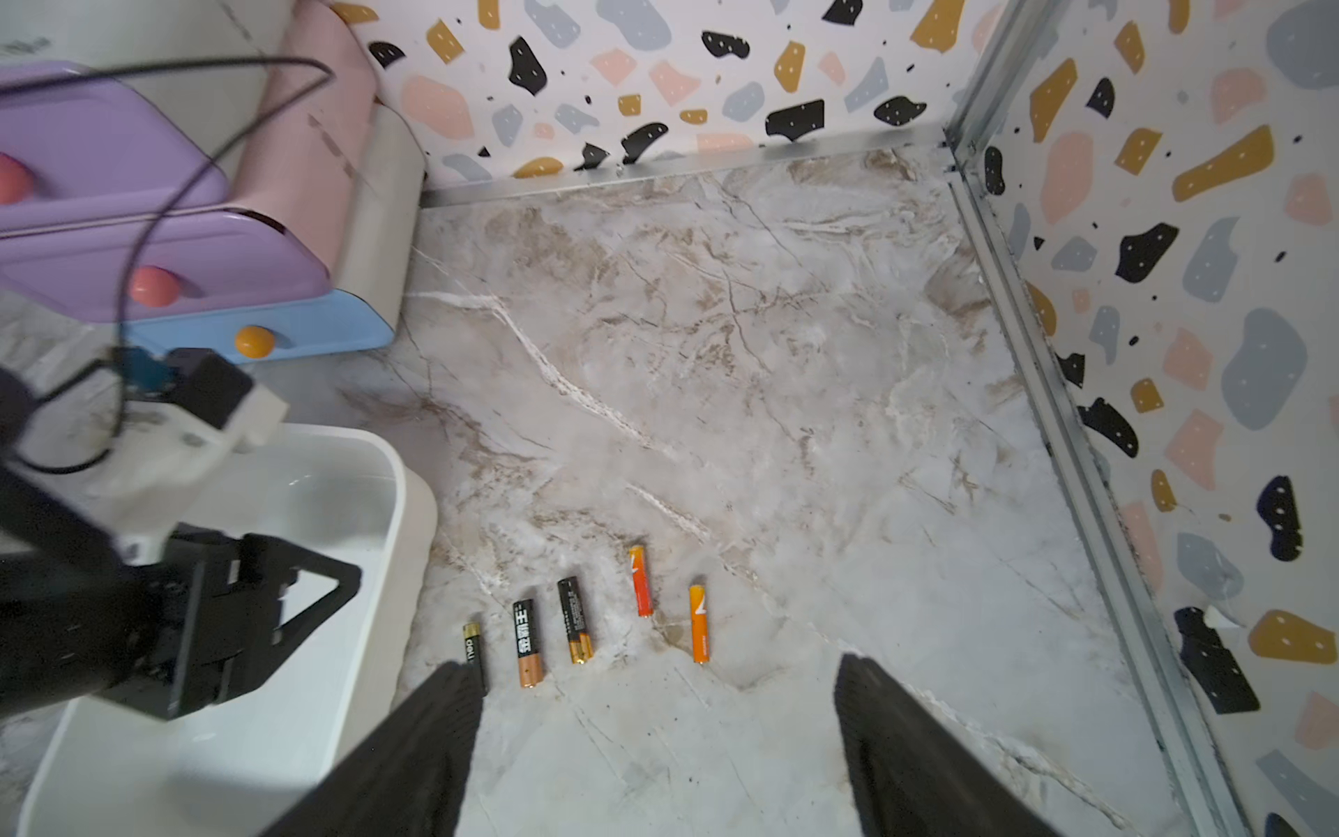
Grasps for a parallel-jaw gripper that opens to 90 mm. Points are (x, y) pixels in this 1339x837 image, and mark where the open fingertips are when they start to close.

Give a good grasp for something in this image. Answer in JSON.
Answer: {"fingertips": [[553, 628], [602, 609]]}

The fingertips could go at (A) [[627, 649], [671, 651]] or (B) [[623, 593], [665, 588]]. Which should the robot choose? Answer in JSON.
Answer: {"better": "B", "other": "misses"}

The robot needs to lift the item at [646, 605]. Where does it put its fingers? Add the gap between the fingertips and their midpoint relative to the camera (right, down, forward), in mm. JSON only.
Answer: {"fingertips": [[620, 587], [665, 578]], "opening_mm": 31, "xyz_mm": [-12, 106, 320]}

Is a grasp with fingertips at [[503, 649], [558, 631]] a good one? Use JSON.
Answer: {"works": true}

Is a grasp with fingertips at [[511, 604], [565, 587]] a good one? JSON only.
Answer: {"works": false, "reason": "blocked"}

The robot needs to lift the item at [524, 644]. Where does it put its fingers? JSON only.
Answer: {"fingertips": [[506, 650], [556, 636]]}

